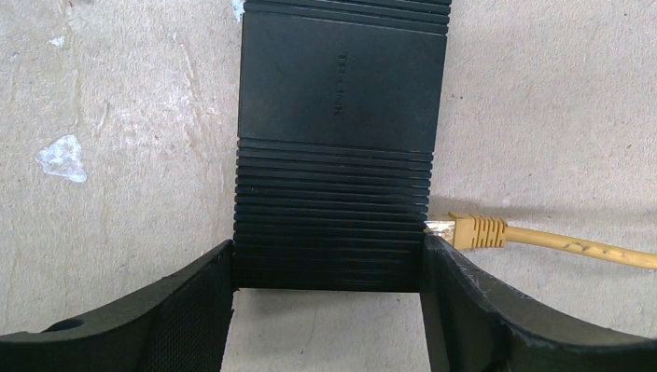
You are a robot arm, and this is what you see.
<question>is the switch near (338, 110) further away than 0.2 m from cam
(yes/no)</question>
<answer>no</answer>
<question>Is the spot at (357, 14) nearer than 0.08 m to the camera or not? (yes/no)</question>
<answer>no</answer>
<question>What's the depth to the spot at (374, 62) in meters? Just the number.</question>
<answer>0.126</answer>
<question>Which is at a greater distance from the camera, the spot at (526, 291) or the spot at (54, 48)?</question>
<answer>spot at (526, 291)</answer>
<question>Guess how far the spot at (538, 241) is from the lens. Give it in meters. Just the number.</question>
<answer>0.150</answer>
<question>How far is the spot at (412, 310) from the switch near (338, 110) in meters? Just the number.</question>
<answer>0.096</answer>
